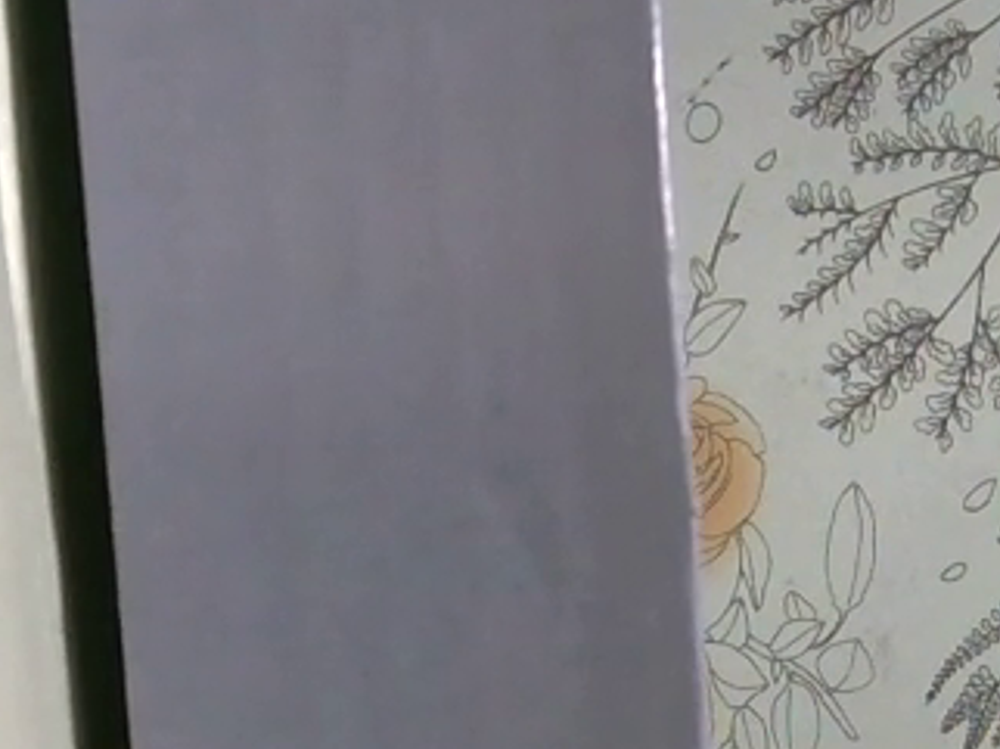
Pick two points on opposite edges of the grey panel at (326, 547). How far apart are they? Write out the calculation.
Physical span ≈ 2.5 cm
Edge pixels: (119, 564), (689, 520)
Apparent span = sqrt((689 - 119)^2 + (564 - 520)^2) = 572 px
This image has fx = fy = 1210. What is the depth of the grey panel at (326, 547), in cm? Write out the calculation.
Depth = focal length * physical span / apparent span = 1210 * 2.5 / 572 = 5.3 cm
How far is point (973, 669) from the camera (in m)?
0.197
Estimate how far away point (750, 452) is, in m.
0.192
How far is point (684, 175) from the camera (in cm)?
19.0
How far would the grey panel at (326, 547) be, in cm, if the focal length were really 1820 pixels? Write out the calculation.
Depth = focal length * physical span / apparent span = 1820 * 2.5 / 572 = 8.0 cm
